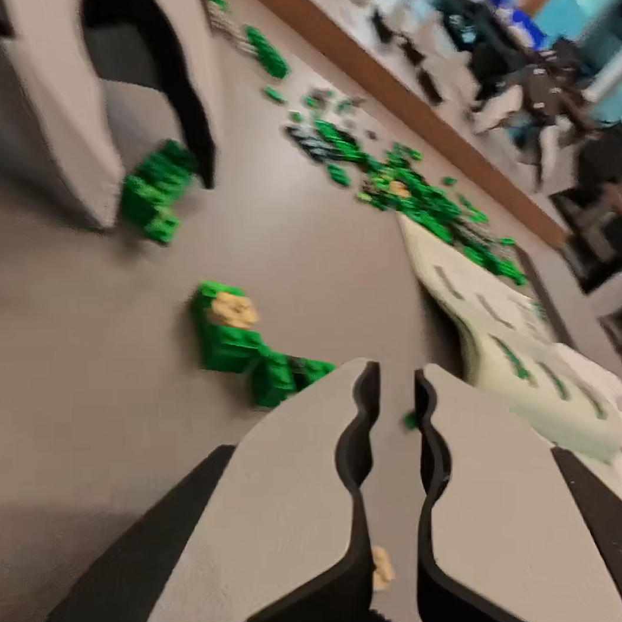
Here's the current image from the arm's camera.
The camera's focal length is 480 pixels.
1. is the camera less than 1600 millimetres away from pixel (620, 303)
No.
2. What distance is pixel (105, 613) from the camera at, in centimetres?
About 6.4 centimetres.
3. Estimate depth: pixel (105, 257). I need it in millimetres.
About 192 millimetres.
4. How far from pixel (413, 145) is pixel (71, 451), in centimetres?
About 50.8 centimetres.
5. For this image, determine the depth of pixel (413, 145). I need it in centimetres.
About 55.8 centimetres.
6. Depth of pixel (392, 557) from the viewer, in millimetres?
About 163 millimetres.
